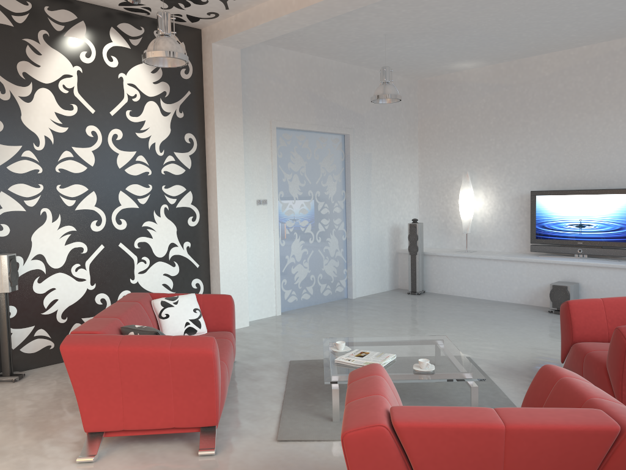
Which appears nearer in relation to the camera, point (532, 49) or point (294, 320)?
point (294, 320)

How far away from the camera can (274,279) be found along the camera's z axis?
714 centimetres

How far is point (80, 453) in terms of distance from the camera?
3354 millimetres

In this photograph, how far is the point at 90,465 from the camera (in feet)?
10.5

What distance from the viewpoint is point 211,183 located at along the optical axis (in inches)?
248

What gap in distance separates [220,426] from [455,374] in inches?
65.1

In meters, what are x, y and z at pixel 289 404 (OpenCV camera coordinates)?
(-0.18, 1.26, 4.05)

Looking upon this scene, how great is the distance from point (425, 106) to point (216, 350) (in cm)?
694

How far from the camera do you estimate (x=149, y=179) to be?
584 centimetres

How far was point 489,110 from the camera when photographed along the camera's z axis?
835 centimetres

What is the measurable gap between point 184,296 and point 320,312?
2.88m

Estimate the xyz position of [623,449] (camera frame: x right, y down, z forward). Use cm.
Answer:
(107, 74, 187)

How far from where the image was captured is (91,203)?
5.41 meters

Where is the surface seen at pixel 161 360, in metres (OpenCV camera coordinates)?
(-0.92, 0.76, 3.29)

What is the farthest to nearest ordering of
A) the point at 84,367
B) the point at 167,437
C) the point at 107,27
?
1. the point at 107,27
2. the point at 167,437
3. the point at 84,367

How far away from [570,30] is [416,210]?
3679 millimetres

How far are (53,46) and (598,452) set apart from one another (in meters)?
5.36

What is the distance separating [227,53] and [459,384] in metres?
4.37

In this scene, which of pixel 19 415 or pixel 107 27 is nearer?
pixel 19 415

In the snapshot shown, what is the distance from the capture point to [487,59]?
7.91 meters

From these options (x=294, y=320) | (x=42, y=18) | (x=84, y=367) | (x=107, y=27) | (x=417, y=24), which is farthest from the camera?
(x=294, y=320)

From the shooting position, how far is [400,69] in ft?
27.7

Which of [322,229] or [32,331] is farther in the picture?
[322,229]
